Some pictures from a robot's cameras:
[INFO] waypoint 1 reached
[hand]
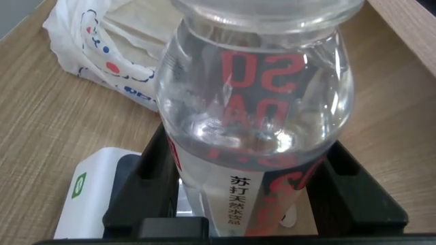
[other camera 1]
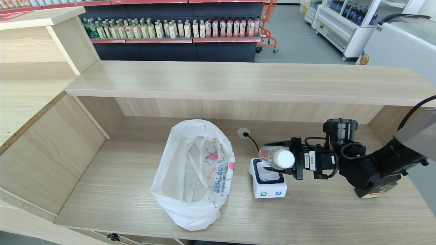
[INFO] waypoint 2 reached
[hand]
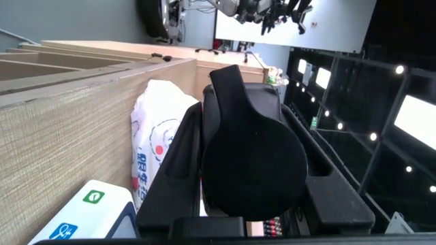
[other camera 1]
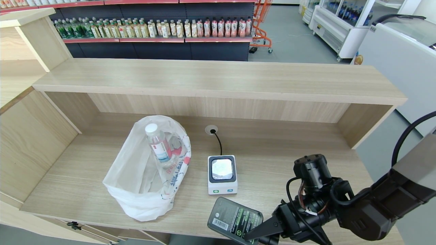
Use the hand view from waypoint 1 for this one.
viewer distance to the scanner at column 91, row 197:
6 inches.
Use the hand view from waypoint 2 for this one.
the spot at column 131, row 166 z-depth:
15 inches.
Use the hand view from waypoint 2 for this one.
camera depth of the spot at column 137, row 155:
14 inches.
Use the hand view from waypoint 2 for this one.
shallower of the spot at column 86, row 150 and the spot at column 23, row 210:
The spot at column 23, row 210.
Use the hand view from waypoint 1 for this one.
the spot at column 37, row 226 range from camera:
7 inches.
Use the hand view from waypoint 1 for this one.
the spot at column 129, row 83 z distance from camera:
9 inches.
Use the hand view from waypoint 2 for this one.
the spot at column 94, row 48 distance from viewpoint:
33 inches.
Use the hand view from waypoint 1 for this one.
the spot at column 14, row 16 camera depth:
9 inches.
